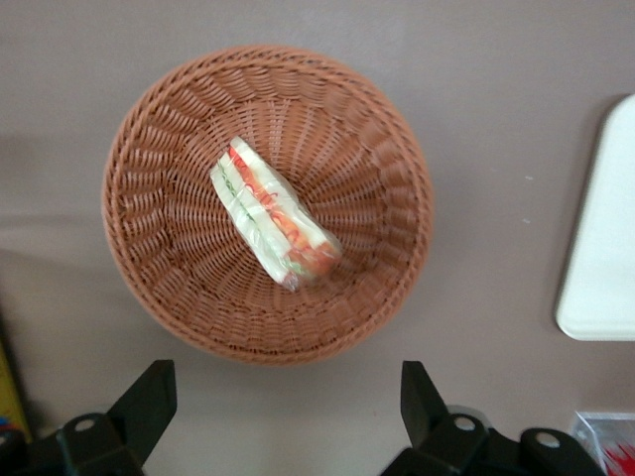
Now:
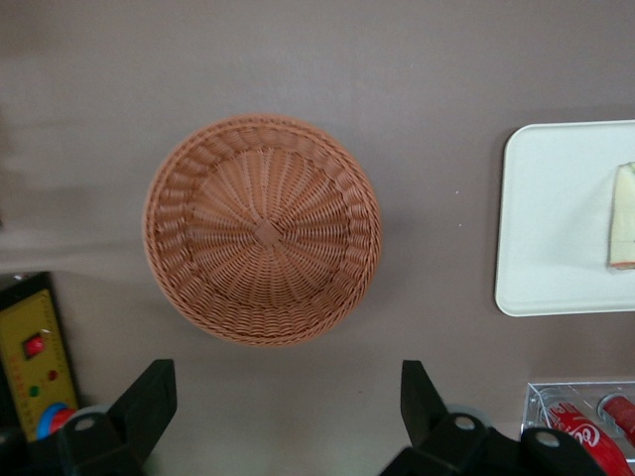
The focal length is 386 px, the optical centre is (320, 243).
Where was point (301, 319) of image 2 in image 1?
[312, 332]
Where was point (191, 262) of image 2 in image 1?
[171, 248]
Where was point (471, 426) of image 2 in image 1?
on the gripper
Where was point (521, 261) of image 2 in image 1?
[596, 271]
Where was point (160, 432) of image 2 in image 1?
on the gripper
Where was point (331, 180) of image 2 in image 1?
[367, 151]
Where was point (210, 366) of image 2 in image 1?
[193, 375]
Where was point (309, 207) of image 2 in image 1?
[332, 186]
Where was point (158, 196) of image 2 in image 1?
[123, 158]
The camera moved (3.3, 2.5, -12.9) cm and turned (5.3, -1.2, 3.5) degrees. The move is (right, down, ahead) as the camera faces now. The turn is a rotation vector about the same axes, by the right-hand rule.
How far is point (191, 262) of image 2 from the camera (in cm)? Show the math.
Match in image 1: (171, 248)
Lens distortion: small
Corrected for the turn = (171, 248) rotated by (-5.3, 1.2, -3.5) degrees = (181, 293)
Disparity in y = 293 - 262 = 31 px
Pixels from centre = 293 - 243 = 50 px
Depth = (focal length * move down - pixels from centre * move ahead) / disparity = (386 * 2.5 - 50 * (-12.9)) / 31 = (965 - (-645)) / 31 = 1610 / 31 = 51.9 cm
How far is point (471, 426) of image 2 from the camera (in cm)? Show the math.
Match in image 1: it moves with the camera, so can't triangulate
Estimated depth ~ 10.1 cm
